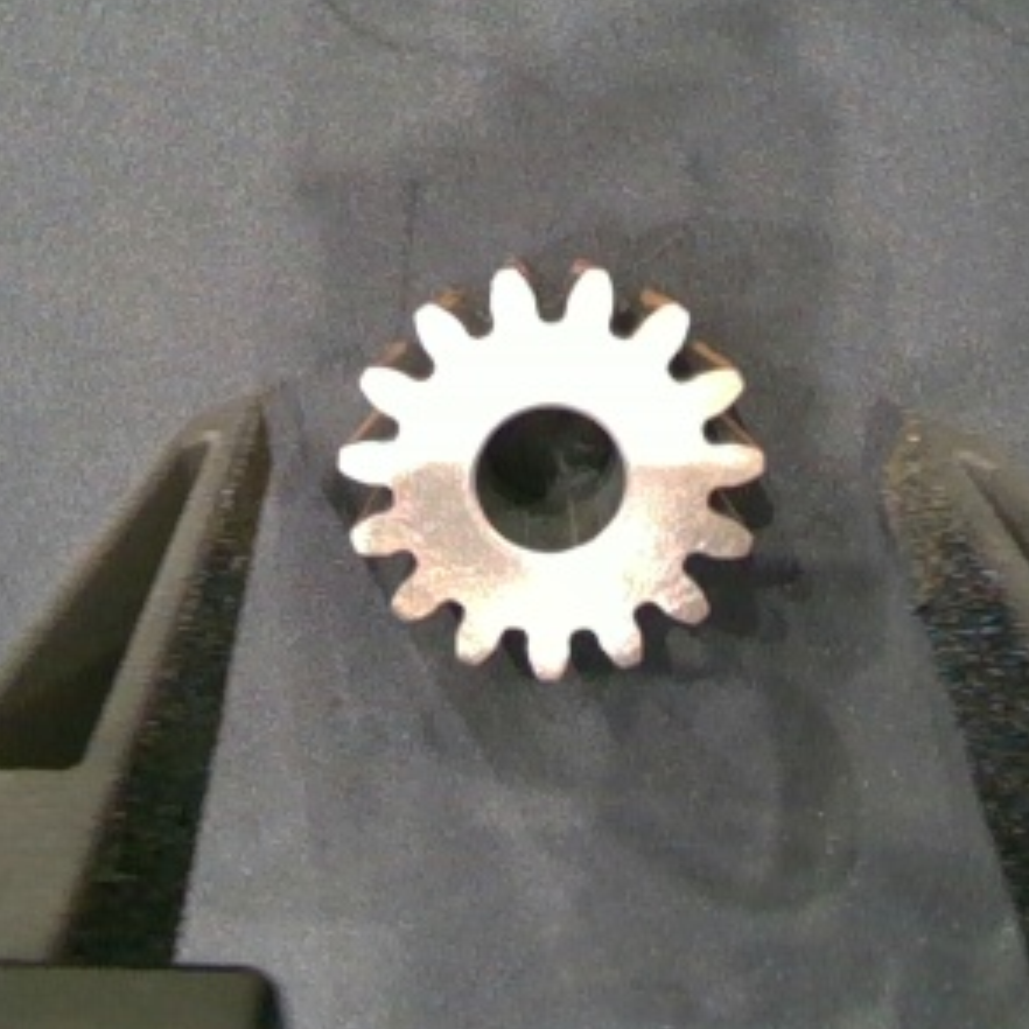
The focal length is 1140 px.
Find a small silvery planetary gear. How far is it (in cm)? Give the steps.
Location: (547, 456)
Edge pixels: (458, 605), (667, 299)
Apparent span = √((667 - 458)² + (605 - 299)²) = 371 px
True span ≈ 3.8 cm
Depth = focal length × true span / apparent span = 1140 × 3.8 / 371 = 11.7 cm
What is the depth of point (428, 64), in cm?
12.9
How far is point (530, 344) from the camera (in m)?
0.115
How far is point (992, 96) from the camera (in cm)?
12.7
